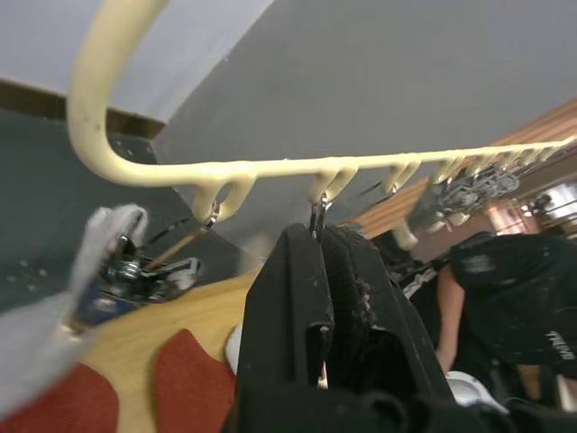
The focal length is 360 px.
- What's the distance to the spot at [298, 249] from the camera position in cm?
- 7.8 cm
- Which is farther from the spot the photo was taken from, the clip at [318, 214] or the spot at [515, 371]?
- the spot at [515, 371]
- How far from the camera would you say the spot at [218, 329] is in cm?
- 34.9 cm
